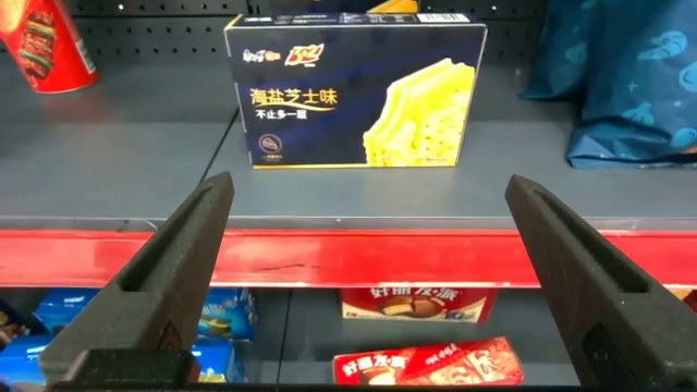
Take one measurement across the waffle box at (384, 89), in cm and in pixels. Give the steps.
Physical size ≈ 20.5 cm
Edges: (236, 91), (473, 89)
Size in pixels = √((473 - 236)² + (91 - 89)²) = 237 px
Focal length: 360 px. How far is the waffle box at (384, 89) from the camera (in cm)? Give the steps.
Depth = focal length × physical size / size in pixels = 360 × 20.5 / 237 = 31.1 cm
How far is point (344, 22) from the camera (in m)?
0.279
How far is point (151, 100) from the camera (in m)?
0.448
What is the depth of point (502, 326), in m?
0.737
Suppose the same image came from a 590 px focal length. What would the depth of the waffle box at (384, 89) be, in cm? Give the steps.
Depth = focal length × physical size / size in pixels = 590 × 20.5 / 237 = 51.0 cm
